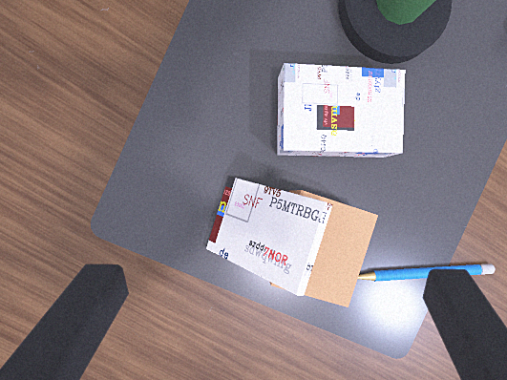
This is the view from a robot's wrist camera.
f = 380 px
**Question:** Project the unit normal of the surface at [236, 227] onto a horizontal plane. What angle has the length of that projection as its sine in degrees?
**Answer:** Approximately 50 degrees.

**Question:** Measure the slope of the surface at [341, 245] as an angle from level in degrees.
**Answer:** Approximately 0 degrees.

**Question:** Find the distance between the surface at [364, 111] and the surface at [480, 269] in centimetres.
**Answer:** Approximately 18 cm.

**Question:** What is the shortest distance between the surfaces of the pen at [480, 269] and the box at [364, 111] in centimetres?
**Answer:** Approximately 10 cm.

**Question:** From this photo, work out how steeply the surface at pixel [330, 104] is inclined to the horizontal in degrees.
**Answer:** Approximately 0 degrees.

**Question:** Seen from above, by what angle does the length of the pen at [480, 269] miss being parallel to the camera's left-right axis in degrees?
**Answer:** Approximately 2 degrees.

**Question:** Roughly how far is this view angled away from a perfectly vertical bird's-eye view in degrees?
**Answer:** Approximately 3 degrees.

